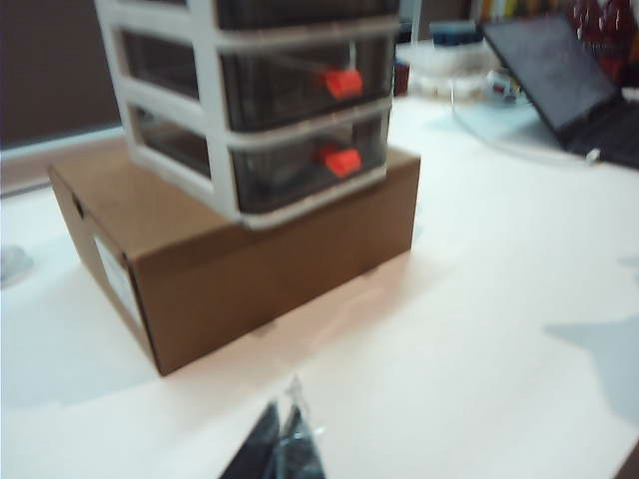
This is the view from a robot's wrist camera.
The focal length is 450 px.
### what is distance of the surface at (308, 241) to the camera
approximately 32.0 cm

### what is distance of the surface at (204, 377) to the camera
approximately 28.5 cm

### what is distance of the surface at (382, 66) to the camera
approximately 28.0 cm

